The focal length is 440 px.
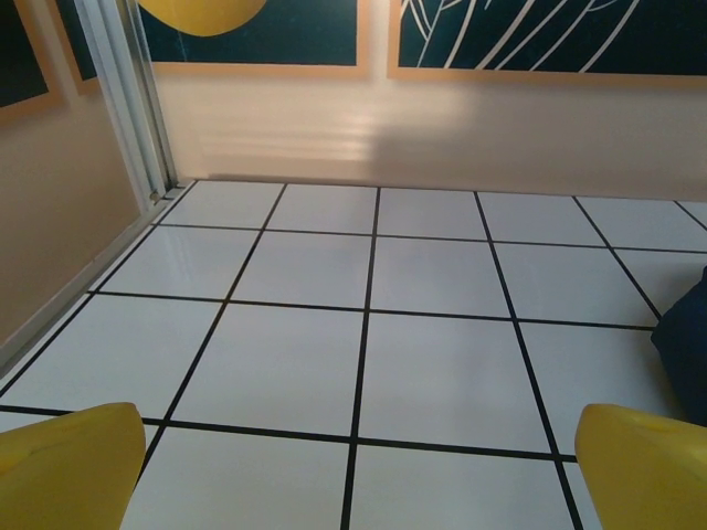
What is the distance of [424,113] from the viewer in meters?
0.449

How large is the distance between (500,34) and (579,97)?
10.0 centimetres

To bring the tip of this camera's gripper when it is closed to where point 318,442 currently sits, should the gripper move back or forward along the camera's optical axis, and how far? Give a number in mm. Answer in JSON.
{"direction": "forward", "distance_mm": 125}

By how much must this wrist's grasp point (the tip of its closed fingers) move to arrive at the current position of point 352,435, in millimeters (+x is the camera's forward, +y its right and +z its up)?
(128, -1, -51)

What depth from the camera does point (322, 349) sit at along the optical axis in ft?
0.890

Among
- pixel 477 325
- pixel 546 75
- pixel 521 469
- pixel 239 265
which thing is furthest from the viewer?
pixel 546 75

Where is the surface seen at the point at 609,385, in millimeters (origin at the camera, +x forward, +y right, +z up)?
(247, 147, -68)

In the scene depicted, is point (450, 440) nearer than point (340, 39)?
Yes

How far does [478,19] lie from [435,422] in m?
0.364

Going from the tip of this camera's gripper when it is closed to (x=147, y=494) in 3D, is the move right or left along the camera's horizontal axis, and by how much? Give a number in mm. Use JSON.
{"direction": "left", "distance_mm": 94}

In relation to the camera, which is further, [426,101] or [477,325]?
[426,101]

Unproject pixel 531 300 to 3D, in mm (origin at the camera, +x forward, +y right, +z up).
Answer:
(309, 128, -24)

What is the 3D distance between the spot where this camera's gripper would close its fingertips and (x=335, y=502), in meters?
0.123

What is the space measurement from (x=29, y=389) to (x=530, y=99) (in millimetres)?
470

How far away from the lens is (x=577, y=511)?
190 millimetres

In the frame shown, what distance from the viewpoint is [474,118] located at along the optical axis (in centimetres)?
44.7

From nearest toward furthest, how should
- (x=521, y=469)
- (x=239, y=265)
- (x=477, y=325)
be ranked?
(x=521, y=469)
(x=477, y=325)
(x=239, y=265)

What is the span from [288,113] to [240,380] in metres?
0.313

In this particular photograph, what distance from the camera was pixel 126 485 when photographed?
8.9 centimetres

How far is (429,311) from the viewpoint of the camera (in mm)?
300

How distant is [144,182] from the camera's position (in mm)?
487

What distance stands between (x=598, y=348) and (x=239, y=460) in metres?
0.222

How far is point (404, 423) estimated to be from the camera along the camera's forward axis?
22.8 cm

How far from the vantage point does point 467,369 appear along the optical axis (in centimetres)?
25.8

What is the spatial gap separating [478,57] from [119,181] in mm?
389

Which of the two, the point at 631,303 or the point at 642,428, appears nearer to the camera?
the point at 642,428

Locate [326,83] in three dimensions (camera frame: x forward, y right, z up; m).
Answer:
(0.444, -0.026, 0.188)
